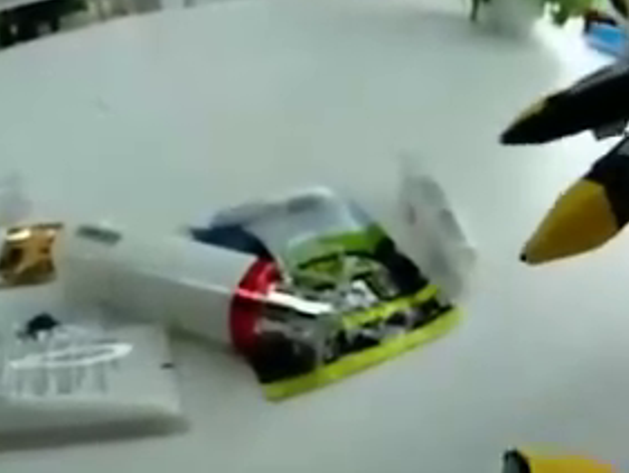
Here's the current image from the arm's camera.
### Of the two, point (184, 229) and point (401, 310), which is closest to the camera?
Point (401, 310).

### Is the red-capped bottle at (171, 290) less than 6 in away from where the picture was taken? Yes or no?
No.

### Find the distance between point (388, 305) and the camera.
10.6 in.

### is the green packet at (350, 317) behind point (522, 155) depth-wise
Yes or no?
No.

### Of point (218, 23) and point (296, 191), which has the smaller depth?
Point (296, 191).

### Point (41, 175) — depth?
14.8 in.

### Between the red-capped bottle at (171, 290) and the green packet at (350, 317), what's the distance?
3.9 in.

